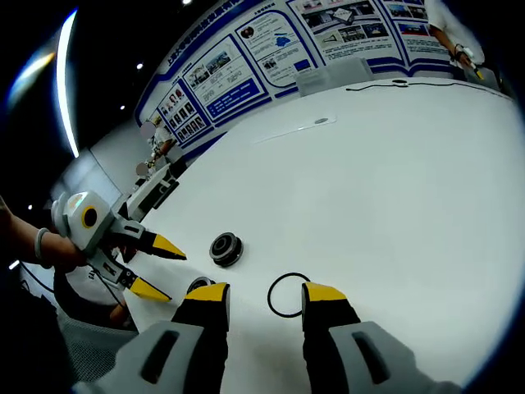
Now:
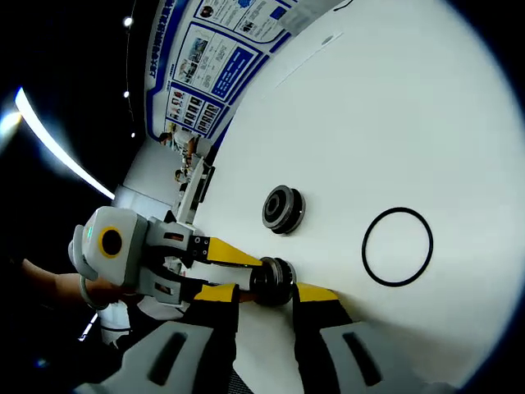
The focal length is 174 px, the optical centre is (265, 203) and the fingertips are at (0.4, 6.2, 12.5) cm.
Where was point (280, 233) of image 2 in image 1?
[219, 264]
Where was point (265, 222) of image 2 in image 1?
[211, 254]
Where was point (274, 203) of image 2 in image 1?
[222, 243]
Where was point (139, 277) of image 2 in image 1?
[96, 251]
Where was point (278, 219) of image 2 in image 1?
[221, 255]
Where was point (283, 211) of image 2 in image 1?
[226, 251]
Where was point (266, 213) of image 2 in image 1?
[213, 248]
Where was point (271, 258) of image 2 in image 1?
[208, 279]
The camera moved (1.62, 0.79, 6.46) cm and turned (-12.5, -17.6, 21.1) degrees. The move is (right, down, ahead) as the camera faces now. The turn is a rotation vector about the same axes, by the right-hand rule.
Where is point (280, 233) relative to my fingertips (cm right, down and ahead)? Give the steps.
Same point in image 1: (219, 264)
Lens distortion: too large to triangulate
Depth: about 15.3 cm
Right of the camera = (x - centre x) * depth / focal length = (280 - 265) * 15.3 / 174 = 1.3 cm
Down from the camera = (y - centre y) * depth / focal length = (233 - 203) * 15.3 / 174 = 2.6 cm
Offset = (right, down, depth) - fingertips = (1.3, 2.6, 15.3) - (0.4, 6.2, 12.5) = (0.9, -3.6, 2.8) cm
Between the fingers? no
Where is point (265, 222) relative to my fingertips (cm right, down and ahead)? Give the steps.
Same point in image 1: (211, 254)
Lens distortion: too large to triangulate
Depth: about 15.9 cm
Right of the camera = (x - centre x) * depth / focal length = (265 - 265) * 15.9 / 174 = 0.0 cm
Down from the camera = (y - centre y) * depth / focal length = (222 - 203) * 15.9 / 174 = 1.7 cm
Offset = (right, down, depth) - fingertips = (0.0, 1.7, 15.9) - (0.4, 6.2, 12.5) = (-0.4, -4.5, 3.4) cm
Between the fingers? no
